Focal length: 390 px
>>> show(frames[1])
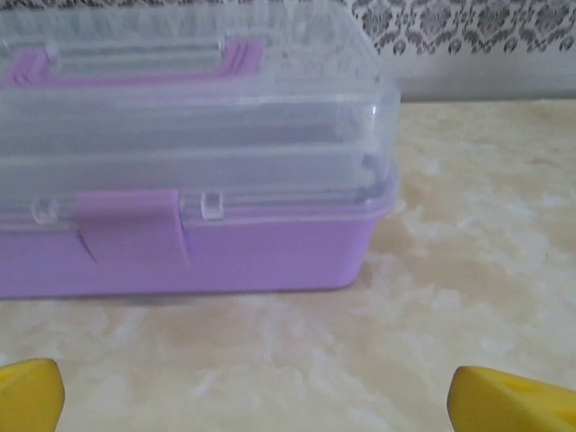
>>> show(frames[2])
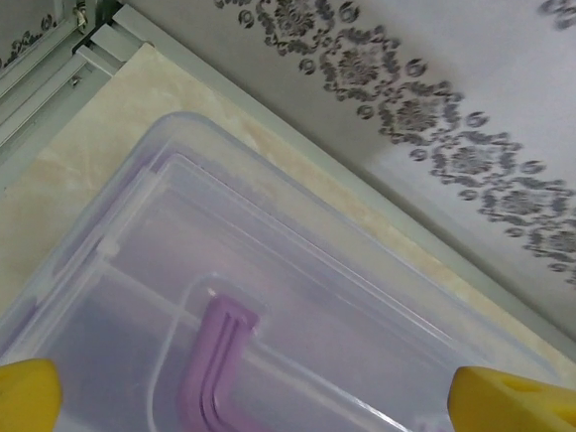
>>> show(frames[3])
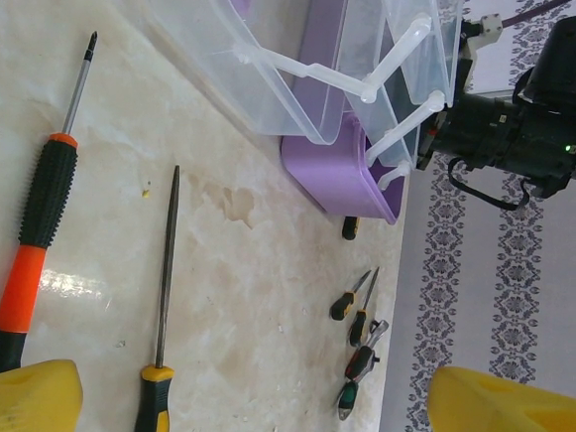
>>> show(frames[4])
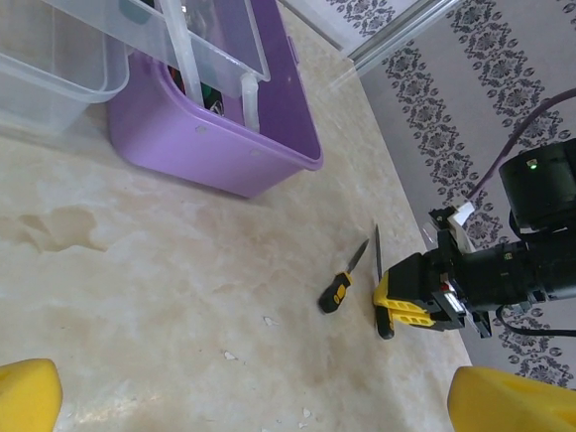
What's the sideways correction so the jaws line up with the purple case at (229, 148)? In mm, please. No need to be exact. It comes to 17 mm to the left.
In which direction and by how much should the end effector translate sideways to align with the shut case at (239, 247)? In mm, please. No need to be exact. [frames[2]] Maybe 12 mm to the left.
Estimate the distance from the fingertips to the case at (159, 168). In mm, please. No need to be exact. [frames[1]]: 118 mm.
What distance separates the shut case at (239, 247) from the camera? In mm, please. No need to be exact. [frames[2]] The shut case at (239, 247) sits about 295 mm away.
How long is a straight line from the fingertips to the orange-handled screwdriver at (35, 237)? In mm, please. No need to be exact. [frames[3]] Distance is 104 mm.
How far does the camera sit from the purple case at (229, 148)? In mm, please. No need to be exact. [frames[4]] Roughly 253 mm from the viewpoint.
